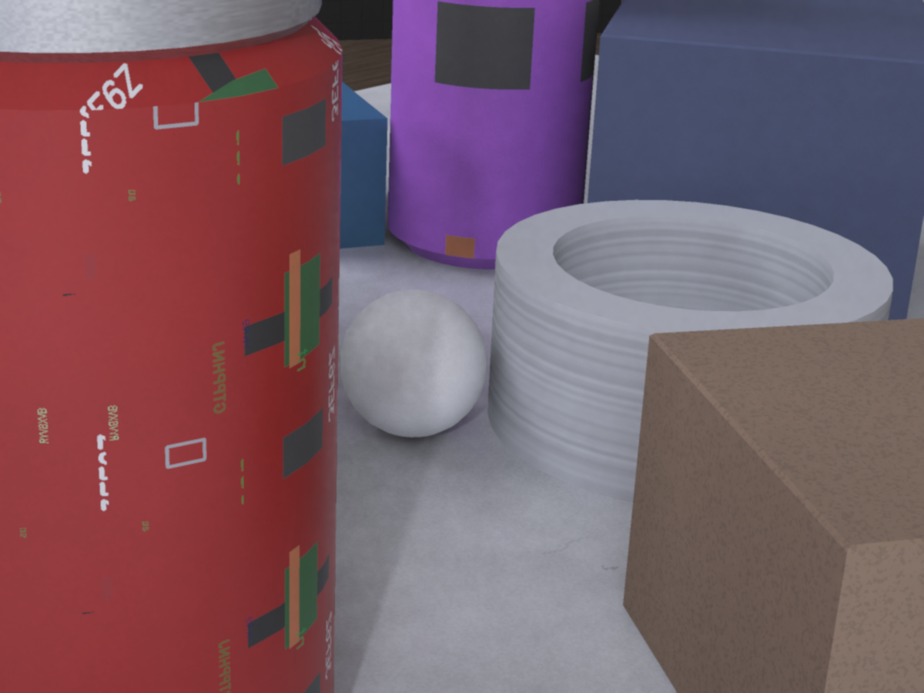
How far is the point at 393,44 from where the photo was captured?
539 mm

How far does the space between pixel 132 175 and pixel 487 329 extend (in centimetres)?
28.8

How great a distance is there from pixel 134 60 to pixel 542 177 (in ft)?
1.080

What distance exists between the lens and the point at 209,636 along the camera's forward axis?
0.814ft

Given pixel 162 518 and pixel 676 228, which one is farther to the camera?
pixel 676 228

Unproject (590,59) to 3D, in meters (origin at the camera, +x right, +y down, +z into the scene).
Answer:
(0.044, -0.099, 0.534)

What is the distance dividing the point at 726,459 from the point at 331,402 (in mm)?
75

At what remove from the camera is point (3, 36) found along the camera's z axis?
0.676ft

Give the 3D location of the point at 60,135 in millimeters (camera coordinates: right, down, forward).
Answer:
(-54, -28, 209)

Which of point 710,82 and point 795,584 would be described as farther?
point 710,82

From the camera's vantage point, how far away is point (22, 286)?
0.216m

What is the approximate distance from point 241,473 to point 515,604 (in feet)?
0.398

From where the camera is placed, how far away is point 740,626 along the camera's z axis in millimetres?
284

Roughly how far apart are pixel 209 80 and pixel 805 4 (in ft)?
1.187

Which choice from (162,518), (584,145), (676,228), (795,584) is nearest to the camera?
(162,518)

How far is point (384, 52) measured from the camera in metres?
3.955

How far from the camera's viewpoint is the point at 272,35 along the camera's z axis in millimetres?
226

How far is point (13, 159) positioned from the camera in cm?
20.9

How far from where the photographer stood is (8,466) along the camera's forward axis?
0.227 metres

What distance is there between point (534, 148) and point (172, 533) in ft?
1.028

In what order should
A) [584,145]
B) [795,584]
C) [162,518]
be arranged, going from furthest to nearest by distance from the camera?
[584,145] > [795,584] > [162,518]

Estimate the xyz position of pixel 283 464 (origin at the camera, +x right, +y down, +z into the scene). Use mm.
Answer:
(-29, 19, 249)
